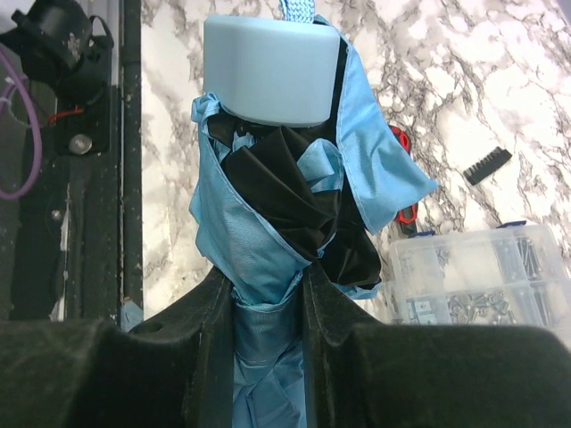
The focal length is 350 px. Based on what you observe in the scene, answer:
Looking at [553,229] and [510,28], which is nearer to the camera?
[553,229]

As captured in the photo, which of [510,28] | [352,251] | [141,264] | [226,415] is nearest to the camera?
[226,415]

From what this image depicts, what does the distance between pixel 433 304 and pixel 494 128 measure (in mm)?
286

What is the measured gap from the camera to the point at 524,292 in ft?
1.405

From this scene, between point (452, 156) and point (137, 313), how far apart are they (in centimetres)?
47.0

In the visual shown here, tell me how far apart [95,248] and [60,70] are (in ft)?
0.719

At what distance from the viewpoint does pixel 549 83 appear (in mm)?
546

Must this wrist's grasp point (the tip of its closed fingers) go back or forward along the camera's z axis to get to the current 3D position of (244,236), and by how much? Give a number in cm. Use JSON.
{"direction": "back", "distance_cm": 4.9}

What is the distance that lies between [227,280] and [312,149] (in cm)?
4.8

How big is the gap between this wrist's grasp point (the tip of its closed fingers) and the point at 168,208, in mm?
346

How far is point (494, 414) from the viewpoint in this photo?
0.091ft

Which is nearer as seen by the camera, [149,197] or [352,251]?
[352,251]

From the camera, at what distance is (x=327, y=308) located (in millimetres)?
87

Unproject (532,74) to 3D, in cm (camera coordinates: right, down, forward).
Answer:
(38.8, -22.5, 55.0)

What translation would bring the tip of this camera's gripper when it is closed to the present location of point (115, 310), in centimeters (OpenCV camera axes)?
(-20.1, 9.4, 26.9)

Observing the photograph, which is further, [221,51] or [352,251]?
[352,251]

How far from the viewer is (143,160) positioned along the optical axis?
478mm

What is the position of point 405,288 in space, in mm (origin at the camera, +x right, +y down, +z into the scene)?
(145, 89, 430)

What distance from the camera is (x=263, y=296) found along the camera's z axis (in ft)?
0.353

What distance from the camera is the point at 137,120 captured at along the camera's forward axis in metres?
0.500

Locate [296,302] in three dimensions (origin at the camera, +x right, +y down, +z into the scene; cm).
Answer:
(0.3, 2.8, 11.2)

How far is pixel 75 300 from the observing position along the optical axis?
41.8 centimetres

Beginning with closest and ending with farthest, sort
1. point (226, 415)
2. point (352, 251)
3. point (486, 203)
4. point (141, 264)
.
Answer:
point (226, 415) → point (352, 251) → point (141, 264) → point (486, 203)

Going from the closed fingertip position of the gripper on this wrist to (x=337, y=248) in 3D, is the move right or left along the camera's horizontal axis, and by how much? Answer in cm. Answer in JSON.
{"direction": "right", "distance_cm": 2.3}

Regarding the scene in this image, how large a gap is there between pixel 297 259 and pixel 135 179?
43.0 cm

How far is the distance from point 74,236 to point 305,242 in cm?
43.8

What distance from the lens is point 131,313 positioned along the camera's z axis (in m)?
0.419
